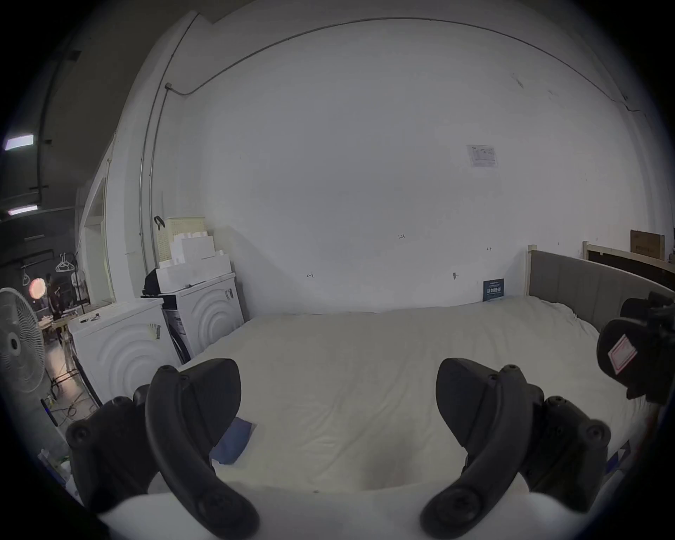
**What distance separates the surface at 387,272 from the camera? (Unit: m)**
It's roughly 1.27 m from the lens.

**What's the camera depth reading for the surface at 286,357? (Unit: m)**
The surface at 286,357 sits about 0.82 m away.

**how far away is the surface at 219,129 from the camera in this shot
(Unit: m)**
That's 1.37 m.

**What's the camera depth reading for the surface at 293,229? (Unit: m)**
It's about 1.37 m away.

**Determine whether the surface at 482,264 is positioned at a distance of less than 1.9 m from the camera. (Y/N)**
Y

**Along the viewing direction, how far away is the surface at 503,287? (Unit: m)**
Somewhere near 1.09 m.

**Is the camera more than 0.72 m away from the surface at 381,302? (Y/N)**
Y

